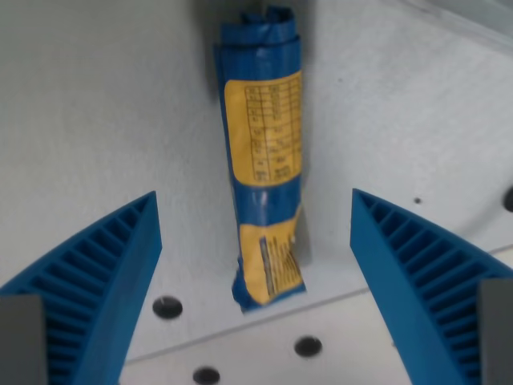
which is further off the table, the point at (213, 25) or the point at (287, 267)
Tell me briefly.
It's the point at (287, 267).
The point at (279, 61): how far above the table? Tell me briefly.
It's 32 millimeters up.
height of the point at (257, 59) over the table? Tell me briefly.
It's 32 millimeters up.
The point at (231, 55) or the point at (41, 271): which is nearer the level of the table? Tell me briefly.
It's the point at (231, 55).
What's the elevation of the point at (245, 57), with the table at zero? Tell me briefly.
Its height is 30 millimeters.
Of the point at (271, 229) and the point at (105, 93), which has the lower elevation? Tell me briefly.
The point at (105, 93) is lower.
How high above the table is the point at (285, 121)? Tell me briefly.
Its height is 31 millimeters.
